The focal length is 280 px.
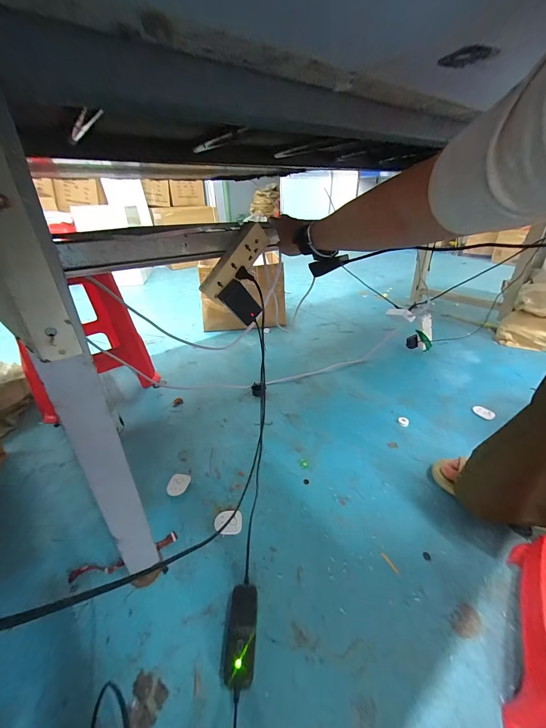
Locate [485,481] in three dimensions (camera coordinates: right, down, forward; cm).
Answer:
(41.2, 22.8, 53.5)

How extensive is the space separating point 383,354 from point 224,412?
0.748 m

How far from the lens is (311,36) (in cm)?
23.0

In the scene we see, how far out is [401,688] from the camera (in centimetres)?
40.5

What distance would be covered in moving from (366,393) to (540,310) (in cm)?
89.1

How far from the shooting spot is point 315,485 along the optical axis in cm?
68.9

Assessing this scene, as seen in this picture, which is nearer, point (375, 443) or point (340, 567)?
point (340, 567)

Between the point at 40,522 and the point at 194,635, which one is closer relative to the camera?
the point at 194,635

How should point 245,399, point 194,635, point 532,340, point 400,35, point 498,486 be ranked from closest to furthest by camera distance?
point 400,35
point 194,635
point 498,486
point 245,399
point 532,340

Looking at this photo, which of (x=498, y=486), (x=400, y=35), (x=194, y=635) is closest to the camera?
(x=400, y=35)

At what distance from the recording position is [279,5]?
182mm

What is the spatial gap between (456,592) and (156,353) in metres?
1.368

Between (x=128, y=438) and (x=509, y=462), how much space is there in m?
0.919

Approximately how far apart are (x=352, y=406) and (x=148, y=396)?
2.483 feet

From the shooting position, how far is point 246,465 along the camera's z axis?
735 mm

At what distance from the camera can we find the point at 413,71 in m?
0.330

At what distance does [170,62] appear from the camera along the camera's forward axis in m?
0.262

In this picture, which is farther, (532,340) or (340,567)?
(532,340)

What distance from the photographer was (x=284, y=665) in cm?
42.4

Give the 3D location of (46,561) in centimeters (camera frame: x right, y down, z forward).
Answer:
(-47.2, 41.1, 57.3)

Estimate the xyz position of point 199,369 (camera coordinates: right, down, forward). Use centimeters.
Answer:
(-32.0, 2.6, 120.2)

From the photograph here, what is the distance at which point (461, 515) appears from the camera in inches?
24.32

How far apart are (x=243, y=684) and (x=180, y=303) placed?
63.01 inches
